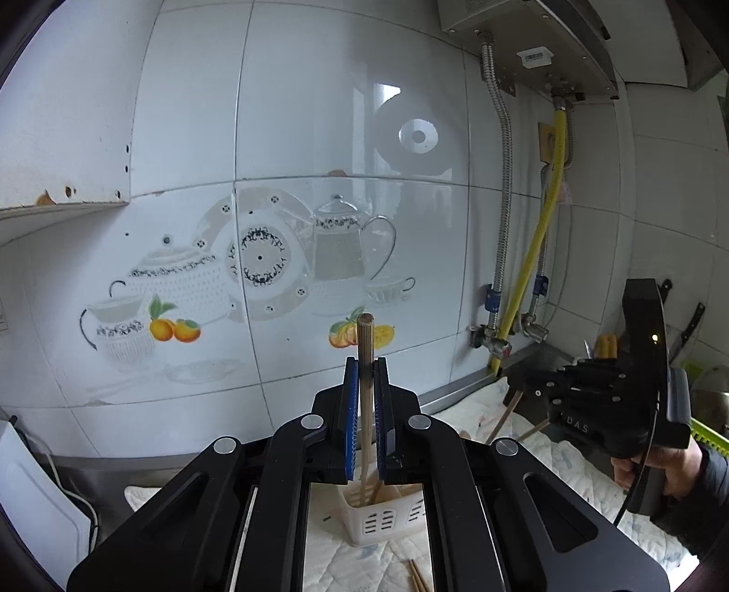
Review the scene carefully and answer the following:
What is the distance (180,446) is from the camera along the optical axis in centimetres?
31.3

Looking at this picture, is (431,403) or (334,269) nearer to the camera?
(334,269)

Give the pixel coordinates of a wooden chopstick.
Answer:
[365, 346]

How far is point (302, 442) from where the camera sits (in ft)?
0.213

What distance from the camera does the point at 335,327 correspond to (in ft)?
1.212

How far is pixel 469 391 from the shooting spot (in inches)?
20.13

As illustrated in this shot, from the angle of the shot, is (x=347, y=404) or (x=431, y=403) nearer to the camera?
(x=347, y=404)

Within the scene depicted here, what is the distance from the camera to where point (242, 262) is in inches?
11.50

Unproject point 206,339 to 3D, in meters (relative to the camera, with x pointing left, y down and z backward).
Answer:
(0.187, 0.051, -0.297)

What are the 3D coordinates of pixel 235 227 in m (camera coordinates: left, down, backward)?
(0.139, -0.074, -0.277)

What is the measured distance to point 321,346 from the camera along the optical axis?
0.368 meters

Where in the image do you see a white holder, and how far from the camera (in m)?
[381,521], 0.274 m

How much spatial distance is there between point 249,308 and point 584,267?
668mm

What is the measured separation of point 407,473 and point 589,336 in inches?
26.74

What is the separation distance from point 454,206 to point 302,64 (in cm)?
29.1

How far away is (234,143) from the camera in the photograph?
24.7cm

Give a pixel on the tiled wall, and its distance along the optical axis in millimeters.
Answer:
[296, 112], 263 millimeters

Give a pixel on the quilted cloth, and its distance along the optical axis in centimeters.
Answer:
(567,461), 37.6 centimeters

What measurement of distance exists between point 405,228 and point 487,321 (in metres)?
0.266

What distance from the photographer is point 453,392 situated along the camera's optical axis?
19.42 inches

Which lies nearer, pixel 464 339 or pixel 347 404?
pixel 347 404
